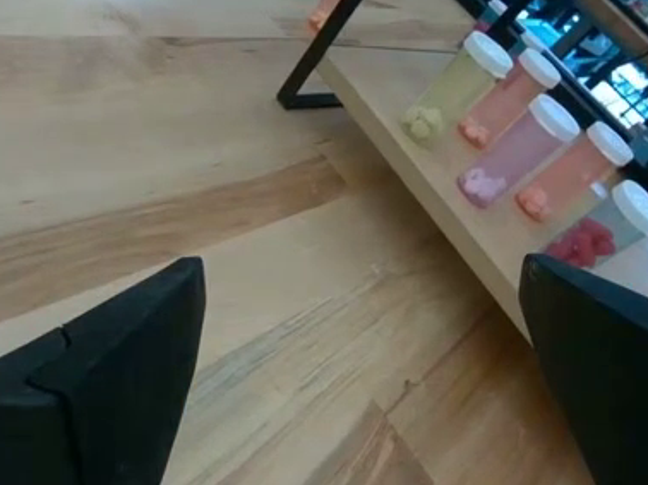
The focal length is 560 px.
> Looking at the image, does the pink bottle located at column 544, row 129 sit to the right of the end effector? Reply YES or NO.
YES
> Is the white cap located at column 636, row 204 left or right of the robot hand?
Right for the white cap located at column 636, row 204.
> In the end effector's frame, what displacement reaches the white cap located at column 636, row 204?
The gripper should go 0.134 m to the right, 0.037 m down and 0.132 m forward.
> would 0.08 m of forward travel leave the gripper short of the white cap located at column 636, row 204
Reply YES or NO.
YES
